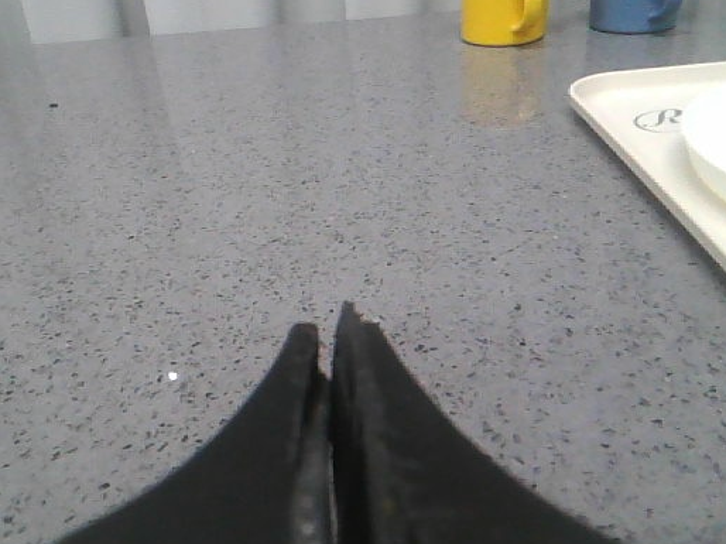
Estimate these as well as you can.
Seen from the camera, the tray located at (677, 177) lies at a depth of 31.9cm.
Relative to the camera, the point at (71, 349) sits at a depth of 24.3cm.
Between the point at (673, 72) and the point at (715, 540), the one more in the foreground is the point at (715, 540).
